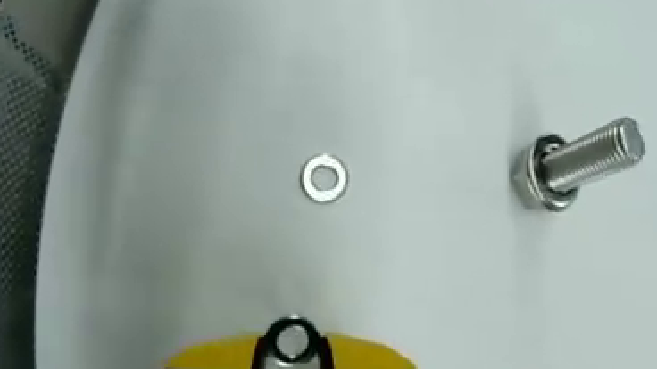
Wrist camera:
Would moving the large bolt at (552, 168) rightward in the camera view bring it horizontally closer to the small metal washer at (325, 163)?
Answer:
no
Which side of the large bolt at (552, 168) is the inner side, facing the small metal washer at (325, 163), in the image, left or right?
Answer:
left
